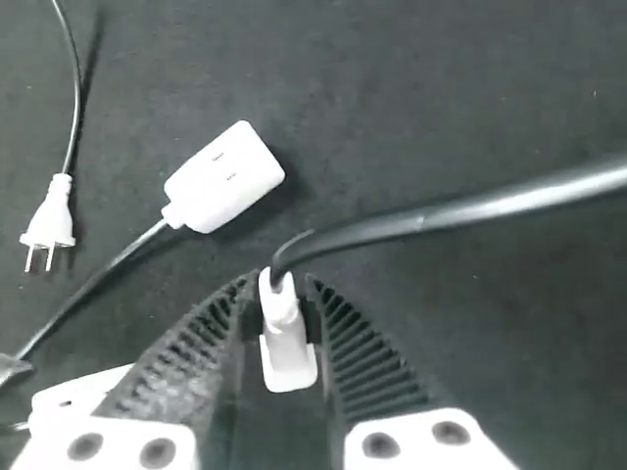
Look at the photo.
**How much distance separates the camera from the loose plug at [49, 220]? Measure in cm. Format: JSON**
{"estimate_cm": 21.9}

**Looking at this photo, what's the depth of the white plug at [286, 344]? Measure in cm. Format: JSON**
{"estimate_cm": 12.5}

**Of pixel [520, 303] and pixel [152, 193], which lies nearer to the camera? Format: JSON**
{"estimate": "pixel [520, 303]"}

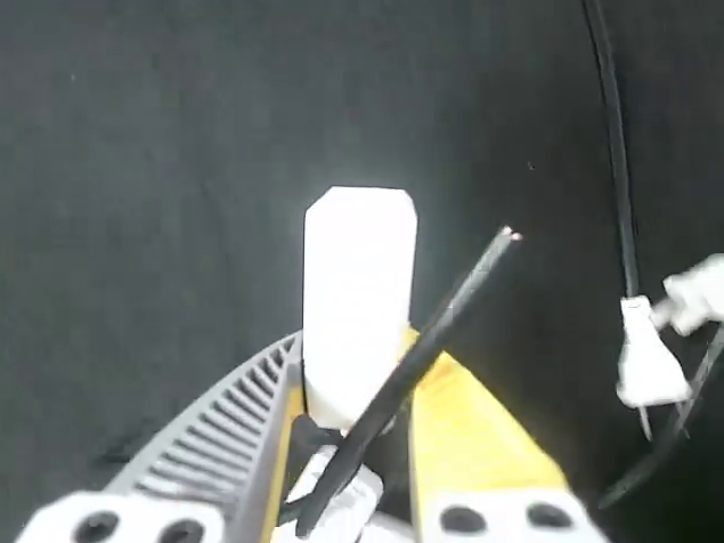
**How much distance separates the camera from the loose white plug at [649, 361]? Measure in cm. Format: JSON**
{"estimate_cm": 19.3}

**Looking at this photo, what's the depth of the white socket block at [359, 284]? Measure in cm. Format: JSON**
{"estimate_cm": 11.1}

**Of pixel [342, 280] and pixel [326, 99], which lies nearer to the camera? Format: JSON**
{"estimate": "pixel [342, 280]"}

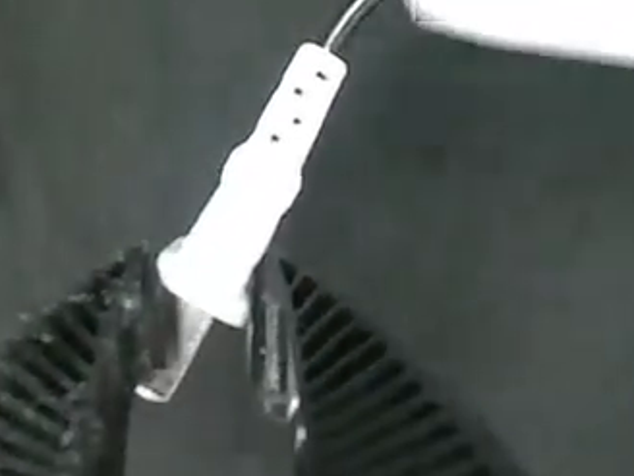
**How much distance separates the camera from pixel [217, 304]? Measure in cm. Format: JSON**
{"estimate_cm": 12.5}

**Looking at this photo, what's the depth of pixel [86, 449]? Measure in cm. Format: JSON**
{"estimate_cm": 9.3}

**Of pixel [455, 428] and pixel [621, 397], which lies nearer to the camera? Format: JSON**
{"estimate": "pixel [455, 428]"}

